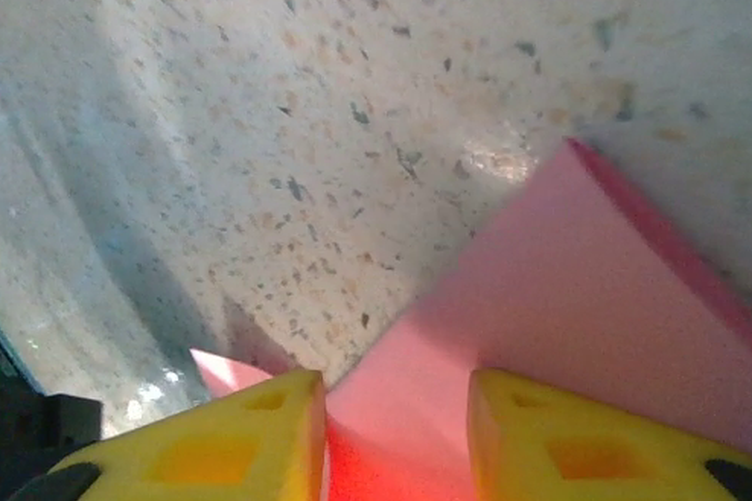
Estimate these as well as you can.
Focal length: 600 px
Q: up or down, tool frame, gripper line to the pink-red sheet at (583,294), how far
I need it in meters.
A: Shift 0.024 m up to line up.
Q: In the photo, does the pink-red sheet at (583,294) appear to the left of the hand? (yes/no)
A: No.
